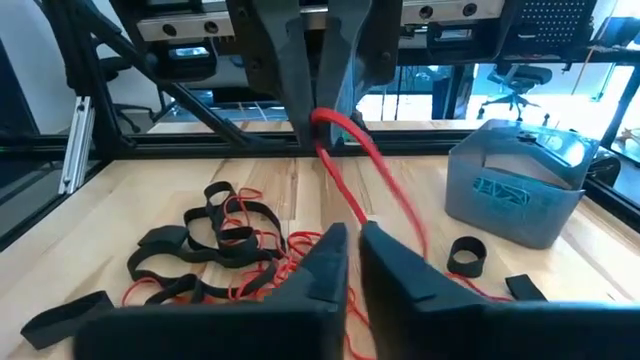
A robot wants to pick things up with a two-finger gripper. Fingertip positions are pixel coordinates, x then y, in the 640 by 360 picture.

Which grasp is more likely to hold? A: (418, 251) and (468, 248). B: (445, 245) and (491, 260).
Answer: B

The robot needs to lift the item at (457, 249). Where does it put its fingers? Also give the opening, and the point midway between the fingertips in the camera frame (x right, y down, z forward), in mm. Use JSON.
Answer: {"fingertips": [[439, 250], [494, 267]], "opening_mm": 55, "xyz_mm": [145, 82, 335]}

